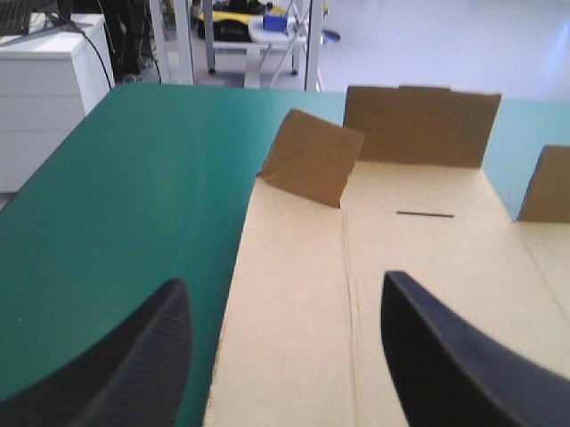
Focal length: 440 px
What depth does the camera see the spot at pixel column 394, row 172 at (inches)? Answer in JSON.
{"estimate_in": 21.5}

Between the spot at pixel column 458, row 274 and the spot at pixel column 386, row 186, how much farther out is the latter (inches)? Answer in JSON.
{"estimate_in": 4.5}

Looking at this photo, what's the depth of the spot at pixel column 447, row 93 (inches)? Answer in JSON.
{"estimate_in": 20.4}

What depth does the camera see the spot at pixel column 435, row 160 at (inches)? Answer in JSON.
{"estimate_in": 22.1}

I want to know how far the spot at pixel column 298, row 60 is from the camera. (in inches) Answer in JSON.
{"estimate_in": 123.4}

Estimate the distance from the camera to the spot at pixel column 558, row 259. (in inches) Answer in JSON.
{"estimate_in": 16.8}

